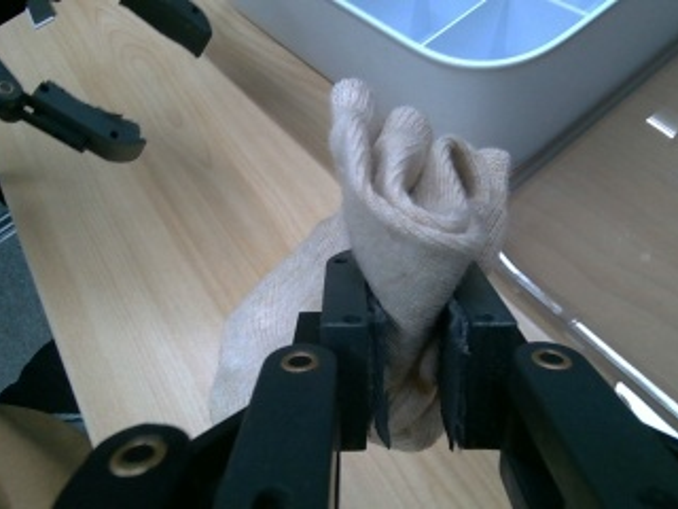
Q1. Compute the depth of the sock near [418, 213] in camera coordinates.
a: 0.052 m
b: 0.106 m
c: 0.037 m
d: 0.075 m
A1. d

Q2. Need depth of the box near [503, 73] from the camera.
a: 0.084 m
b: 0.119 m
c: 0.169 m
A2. c

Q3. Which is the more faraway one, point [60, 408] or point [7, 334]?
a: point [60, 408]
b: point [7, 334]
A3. b

